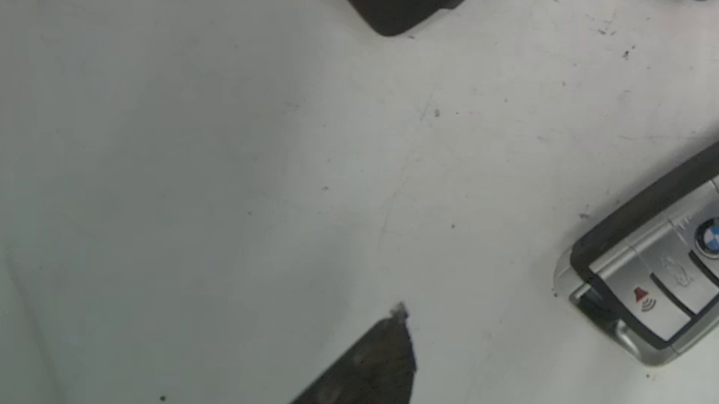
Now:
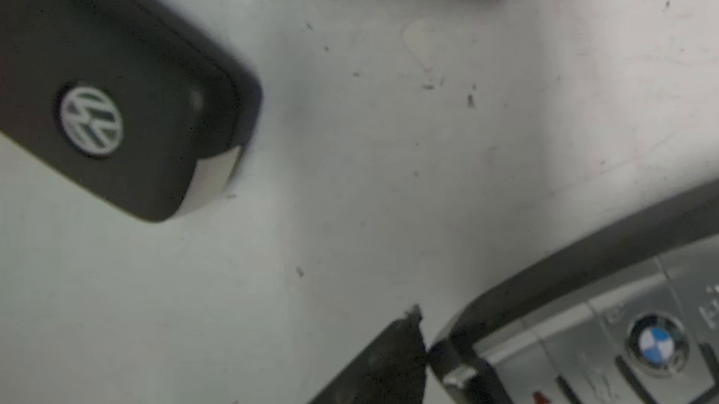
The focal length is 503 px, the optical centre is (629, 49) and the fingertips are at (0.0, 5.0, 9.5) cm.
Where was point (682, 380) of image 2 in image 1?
out of view
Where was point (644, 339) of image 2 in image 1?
[706, 235]
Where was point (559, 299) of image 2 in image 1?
[649, 221]
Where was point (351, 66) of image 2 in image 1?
out of view
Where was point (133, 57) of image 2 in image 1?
out of view
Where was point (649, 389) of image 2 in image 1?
[712, 269]
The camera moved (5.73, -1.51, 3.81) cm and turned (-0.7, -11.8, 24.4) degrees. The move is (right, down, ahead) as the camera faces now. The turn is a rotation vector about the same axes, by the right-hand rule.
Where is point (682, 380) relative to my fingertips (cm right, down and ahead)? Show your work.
Match in image 1: out of view, so can't triangulate
Depth ≈ 8.6 cm
Right of the camera ≈ 0.9 cm
Down from the camera ≈ 5.3 cm
From the fingertips = (right, down, depth) − fingertips = (0.9, 5.3, 8.6) − (0.0, 5.0, 9.5) = (0.9, 0.3, -0.9) cm
Is that point where the fingertips would close? yes
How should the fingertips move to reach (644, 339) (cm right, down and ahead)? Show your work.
Match in image 1: (706, 235)
Lens distortion: small
With the camera's turn undone = (706, 235) rotated by (0.7, 11.8, -24.4) degrees = (889, 167)
Shift in x = 889 − 644 = 245 px
Pixels from centre = 889 − 629 = 260 px
Depth = (focal length × move right − pixels from centre × move ahead) / shift = (503 × 5.73 − 260 × 3.81) / 245 = (2882.19 − 990.6) / 245 = 1891.59 / 245 = 7.7 cm
Right of the camera ≈ 0.2 cm
Down from the camera ≈ 4.2 cm
From the fingertips = (right, down, depth) − fingertips = (0.2, 4.2, 7.7) − (0.0, 5.0, 9.5) = (0.2, -0.8, -1.8) cm
Is that point where the fingertips would close? maybe
